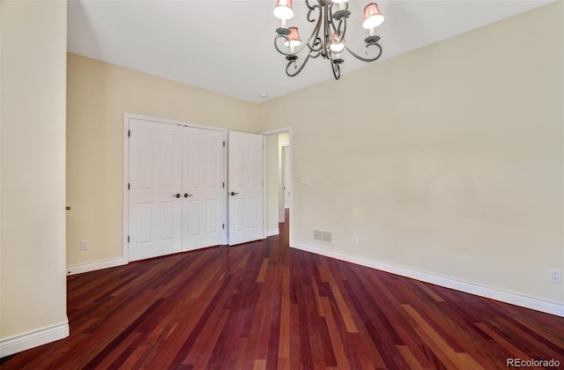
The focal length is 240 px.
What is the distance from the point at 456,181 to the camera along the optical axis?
2666mm

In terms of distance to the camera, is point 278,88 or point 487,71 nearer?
point 487,71

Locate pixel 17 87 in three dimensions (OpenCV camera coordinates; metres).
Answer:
(-1.83, -0.67, 1.68)

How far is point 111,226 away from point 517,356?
14.2ft

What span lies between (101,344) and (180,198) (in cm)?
239

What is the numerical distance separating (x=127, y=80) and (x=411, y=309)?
14.6ft

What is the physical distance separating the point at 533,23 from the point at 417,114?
1.17 metres

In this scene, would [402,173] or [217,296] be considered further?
[402,173]

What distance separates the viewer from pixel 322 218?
12.9 feet

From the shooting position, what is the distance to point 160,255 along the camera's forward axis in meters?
3.76

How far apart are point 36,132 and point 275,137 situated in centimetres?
400

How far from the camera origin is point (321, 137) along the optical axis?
3953 millimetres

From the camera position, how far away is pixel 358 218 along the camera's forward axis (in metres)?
3.49

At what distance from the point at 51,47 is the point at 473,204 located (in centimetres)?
398

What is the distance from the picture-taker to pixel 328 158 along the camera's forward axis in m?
3.86

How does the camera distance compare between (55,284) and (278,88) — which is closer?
(55,284)

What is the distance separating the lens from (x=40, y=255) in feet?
5.76

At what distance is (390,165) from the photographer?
3176 mm

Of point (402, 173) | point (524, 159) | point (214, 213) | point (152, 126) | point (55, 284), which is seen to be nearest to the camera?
point (55, 284)

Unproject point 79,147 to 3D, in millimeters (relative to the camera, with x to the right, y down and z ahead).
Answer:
(-2566, -475, 3088)

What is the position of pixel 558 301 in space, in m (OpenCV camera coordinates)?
(2.44, 1.03, 2.15)

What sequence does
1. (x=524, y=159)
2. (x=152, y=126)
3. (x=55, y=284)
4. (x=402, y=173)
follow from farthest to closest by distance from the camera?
1. (x=152, y=126)
2. (x=402, y=173)
3. (x=524, y=159)
4. (x=55, y=284)

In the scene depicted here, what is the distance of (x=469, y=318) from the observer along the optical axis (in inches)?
83.1
